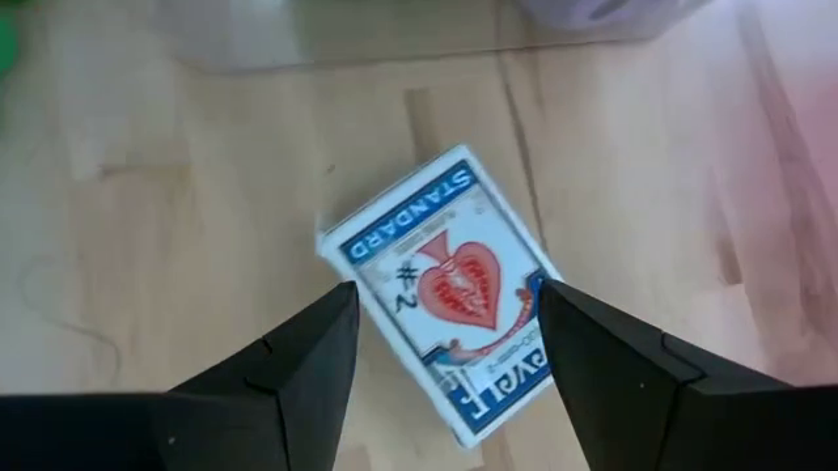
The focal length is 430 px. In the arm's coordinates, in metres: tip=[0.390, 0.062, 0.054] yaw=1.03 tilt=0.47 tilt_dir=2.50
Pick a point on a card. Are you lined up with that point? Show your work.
Card: at (440, 255)
Going straight down, the gripper lands at: (437, 295)
Error right in the image ≈ 0.002 m
Error up in the image ≈ 0.015 m
Image right, in the arm's axes = (cos(yaw), sin(yaw)) = (cos(1.03), sin(1.03)) = (0.515, 0.857)
Image up, in the arm's axes = (-sin(yaw), cos(yaw)) = (-0.857, 0.515)
Move = error right × image right + error up × image up = 0.002 × (0.515, 0.857) + 0.015 × (-0.857, 0.515) = (-0.012, 0.009) m
Goal = tip + move = (0.390, 0.062) + (-0.012, 0.009) = (0.378, 0.071) m
Distance to move = √((-0.012)² + 0.009²) = 0.015 m
Lined up (within 0.02 m)? 0.015 < 0.02, so yes
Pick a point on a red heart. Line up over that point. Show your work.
Red heart: at (461, 283)
Going straight down, the gripper lands at: (437, 295)
Error right in the image ≈ 0.009 m
Error up in the image ≈ 0.004 m
Image right, in the arm's axes = (cos(yaw), sin(yaw)) = (cos(1.03), sin(1.03)) = (0.515, 0.857)
Image up, in the arm's axes = (-sin(yaw), cos(yaw)) = (-0.857, 0.515)
Move = error right × image right + error up × image up = 0.009 × (0.515, 0.857) + 0.004 × (-0.857, 0.515) = (0.001, 0.010) m
Goal = tip + move = (0.390, 0.062) + (0.001, 0.010) = (0.391, 0.072) m
Distance to move = √(0.001² + 0.010²) = 0.010 m
Lined up already (within 0.02 m)? 0.010 < 0.02, so yes
